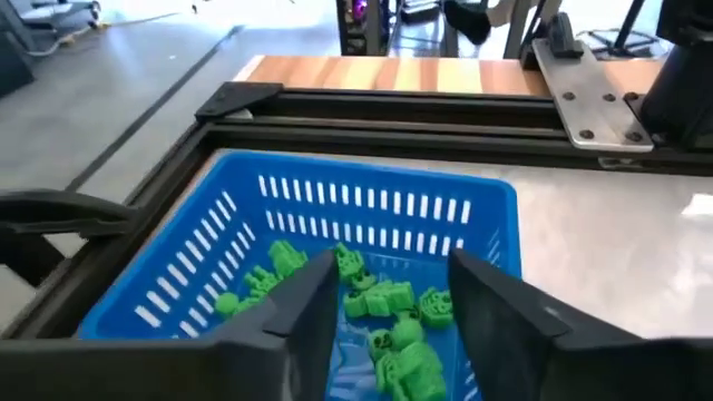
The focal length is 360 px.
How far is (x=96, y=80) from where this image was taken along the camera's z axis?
2.731 metres

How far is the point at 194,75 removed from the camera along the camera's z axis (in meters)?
2.618

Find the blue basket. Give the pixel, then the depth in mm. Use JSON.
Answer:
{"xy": [379, 183], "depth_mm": 187}

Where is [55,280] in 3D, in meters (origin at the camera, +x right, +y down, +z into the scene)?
(-0.180, 0.045, 0.210)

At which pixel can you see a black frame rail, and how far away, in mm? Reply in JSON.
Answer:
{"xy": [447, 111], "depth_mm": 318}

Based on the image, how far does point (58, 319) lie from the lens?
19.7cm

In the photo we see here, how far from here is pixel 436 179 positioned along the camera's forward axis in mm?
176

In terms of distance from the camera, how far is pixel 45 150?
6.565ft

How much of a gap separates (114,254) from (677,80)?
381 mm

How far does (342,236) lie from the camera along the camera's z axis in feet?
0.706

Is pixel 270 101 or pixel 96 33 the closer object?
pixel 270 101

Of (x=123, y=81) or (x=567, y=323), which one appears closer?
(x=567, y=323)

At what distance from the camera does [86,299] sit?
21.0 centimetres

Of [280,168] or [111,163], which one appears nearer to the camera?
[280,168]

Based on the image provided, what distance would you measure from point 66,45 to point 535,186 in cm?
422.0

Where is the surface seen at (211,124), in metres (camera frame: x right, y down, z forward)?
(-0.131, -0.070, 0.317)

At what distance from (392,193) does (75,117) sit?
286.6 centimetres

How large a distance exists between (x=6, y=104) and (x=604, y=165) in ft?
11.663

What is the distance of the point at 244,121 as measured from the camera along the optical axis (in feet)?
1.027
